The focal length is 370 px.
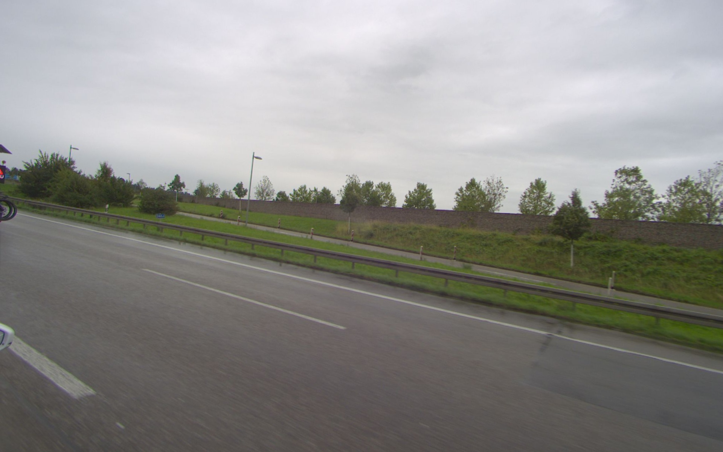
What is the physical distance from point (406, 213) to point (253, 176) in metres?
18.6

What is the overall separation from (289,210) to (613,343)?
2106 inches

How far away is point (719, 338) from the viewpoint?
9729mm

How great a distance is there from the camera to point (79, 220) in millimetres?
26429

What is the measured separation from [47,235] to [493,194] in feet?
115

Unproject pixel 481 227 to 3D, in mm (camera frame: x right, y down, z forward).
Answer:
(11811, -813, 36988)

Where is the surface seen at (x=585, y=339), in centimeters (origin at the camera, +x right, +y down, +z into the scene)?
(473, 211, 789)

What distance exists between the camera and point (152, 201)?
33.2 m

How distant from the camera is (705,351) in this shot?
8.46m

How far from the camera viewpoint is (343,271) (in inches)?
576

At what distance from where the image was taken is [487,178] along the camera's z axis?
128 ft

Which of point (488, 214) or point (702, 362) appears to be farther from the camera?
point (488, 214)

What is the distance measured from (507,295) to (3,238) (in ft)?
52.9

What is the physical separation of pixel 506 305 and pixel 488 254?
20.8 metres

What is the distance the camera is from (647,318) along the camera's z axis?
12.1m

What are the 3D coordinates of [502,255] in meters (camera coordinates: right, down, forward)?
(11.40, 1.50, 30.49)

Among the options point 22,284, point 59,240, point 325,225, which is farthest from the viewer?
point 325,225

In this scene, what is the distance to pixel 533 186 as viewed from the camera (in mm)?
57749

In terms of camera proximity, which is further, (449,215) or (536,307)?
(449,215)

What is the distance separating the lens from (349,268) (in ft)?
57.8

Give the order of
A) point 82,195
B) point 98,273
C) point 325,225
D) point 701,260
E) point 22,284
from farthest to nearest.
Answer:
point 325,225 → point 82,195 → point 701,260 → point 98,273 → point 22,284

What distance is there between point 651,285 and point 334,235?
2544cm

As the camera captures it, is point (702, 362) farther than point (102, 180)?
No
